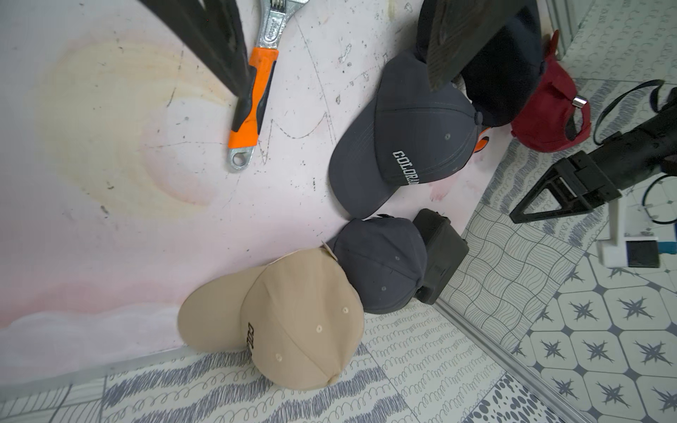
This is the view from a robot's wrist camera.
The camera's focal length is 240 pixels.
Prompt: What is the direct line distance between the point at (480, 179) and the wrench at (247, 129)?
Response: They're about 62.3 centimetres apart.

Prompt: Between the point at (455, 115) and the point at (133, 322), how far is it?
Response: roughly 45.5 centimetres

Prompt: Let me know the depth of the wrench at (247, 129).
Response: About 24.9 centimetres.

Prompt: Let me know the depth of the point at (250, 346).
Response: Somewhere near 31.2 centimetres.

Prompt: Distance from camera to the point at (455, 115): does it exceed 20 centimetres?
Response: yep

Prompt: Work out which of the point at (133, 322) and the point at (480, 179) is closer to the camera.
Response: The point at (133, 322) is closer to the camera.

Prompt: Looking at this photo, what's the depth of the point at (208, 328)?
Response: About 33.7 centimetres from the camera.

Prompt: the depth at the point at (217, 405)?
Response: It's 32.0 centimetres away.

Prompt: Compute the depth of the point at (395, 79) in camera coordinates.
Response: 30.6 centimetres.

